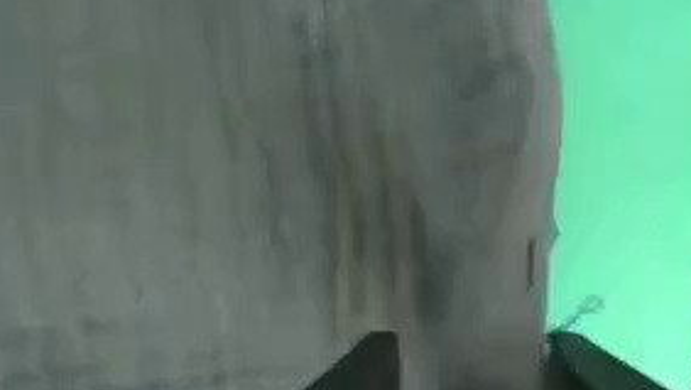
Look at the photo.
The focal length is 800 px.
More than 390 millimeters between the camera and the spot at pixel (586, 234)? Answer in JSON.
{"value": false}
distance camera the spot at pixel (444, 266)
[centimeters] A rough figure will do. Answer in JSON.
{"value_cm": 13}
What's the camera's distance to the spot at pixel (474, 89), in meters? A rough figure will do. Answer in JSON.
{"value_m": 0.13}
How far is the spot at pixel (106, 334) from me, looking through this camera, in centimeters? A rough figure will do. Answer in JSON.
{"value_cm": 13}
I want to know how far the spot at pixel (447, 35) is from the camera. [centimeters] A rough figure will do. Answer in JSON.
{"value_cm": 13}
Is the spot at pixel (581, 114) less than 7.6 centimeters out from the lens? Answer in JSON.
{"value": false}
